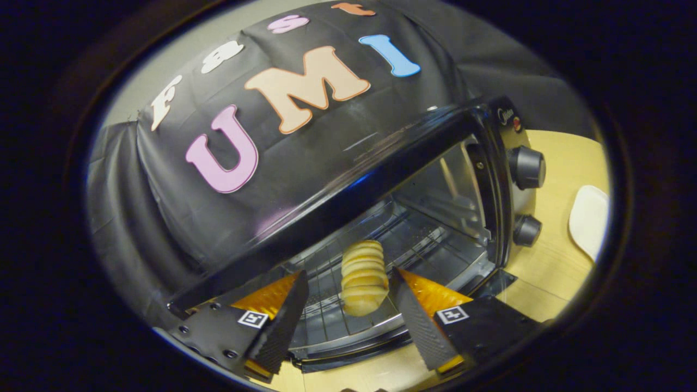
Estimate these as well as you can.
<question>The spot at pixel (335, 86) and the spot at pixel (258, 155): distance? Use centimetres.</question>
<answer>35.4 cm.</answer>
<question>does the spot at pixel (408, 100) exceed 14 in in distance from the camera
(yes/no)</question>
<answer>Yes.</answer>
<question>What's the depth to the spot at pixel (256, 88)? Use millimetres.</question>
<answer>402 mm.</answer>
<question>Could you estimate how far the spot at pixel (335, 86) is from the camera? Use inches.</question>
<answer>17.6 in.</answer>
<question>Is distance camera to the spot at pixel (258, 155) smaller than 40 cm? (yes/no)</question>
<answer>No.</answer>
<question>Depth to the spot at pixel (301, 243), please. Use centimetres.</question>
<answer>7.4 cm.</answer>
